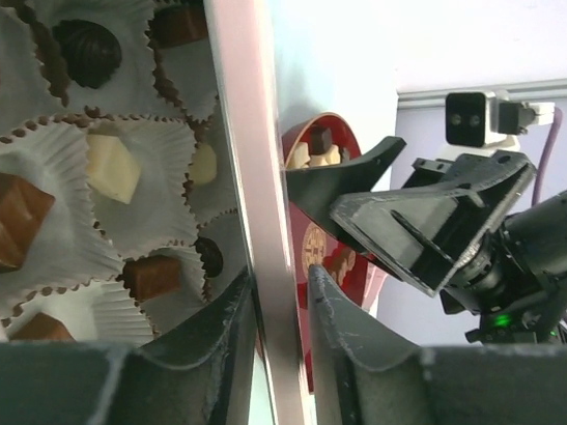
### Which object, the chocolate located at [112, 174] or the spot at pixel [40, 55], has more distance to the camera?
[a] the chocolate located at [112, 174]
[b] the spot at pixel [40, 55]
a

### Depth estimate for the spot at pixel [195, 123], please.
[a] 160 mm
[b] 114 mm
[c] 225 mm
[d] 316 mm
c

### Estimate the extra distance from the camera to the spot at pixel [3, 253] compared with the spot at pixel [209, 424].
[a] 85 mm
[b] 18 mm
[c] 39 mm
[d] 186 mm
a

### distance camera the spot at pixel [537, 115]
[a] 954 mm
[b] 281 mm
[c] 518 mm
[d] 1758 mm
b

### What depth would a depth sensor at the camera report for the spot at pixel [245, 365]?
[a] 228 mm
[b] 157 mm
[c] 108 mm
c

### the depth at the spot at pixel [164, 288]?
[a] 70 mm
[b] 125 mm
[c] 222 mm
c

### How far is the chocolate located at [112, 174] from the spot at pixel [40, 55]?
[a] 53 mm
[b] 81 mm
a

